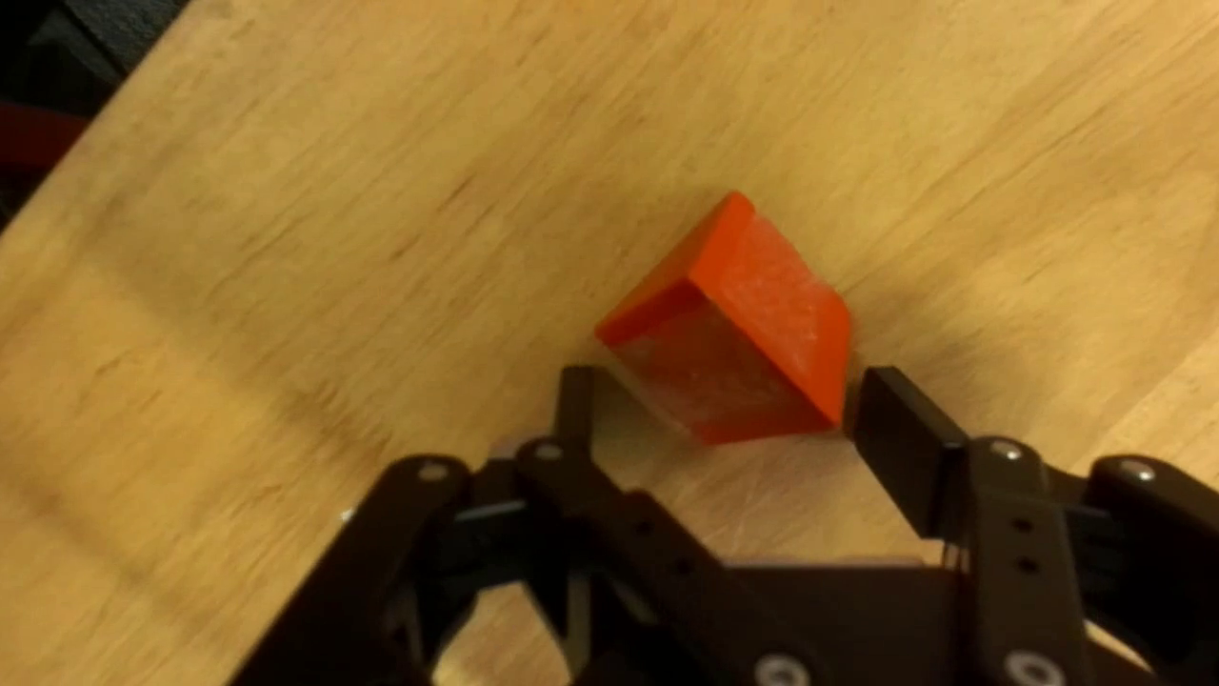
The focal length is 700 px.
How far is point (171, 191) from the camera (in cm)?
15.3
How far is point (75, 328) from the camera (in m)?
0.157
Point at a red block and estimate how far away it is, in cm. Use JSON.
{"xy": [726, 332], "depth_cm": 11.8}
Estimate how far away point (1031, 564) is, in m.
0.087
